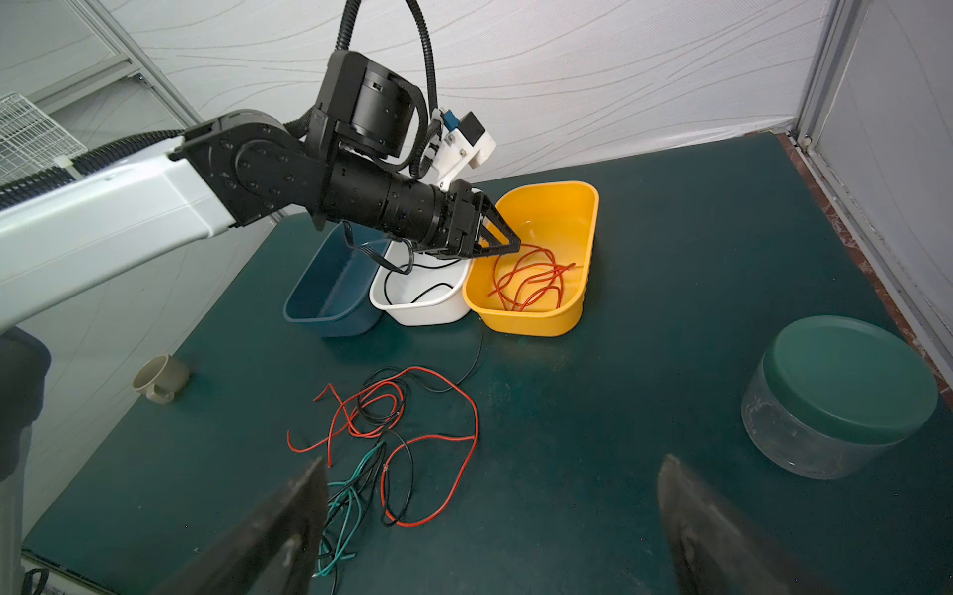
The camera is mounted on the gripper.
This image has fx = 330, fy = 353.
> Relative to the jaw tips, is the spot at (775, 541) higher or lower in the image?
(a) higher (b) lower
b
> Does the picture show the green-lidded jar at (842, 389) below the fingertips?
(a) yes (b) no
b
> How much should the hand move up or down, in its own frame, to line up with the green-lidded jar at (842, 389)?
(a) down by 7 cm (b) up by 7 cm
a
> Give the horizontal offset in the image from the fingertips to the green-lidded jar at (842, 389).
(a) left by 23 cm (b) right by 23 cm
b
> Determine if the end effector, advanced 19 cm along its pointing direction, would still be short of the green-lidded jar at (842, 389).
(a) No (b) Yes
a
